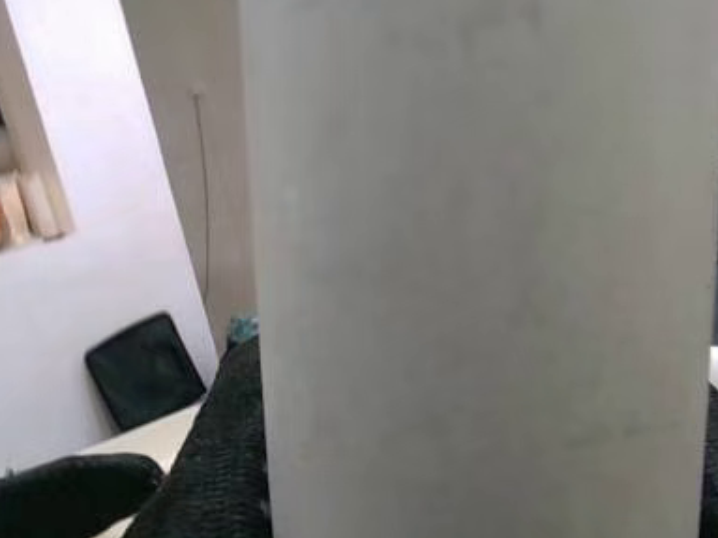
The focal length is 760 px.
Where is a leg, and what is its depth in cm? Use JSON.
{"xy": [484, 330], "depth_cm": 5.2}
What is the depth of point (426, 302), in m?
0.052
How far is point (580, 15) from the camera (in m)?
0.055
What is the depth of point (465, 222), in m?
0.052
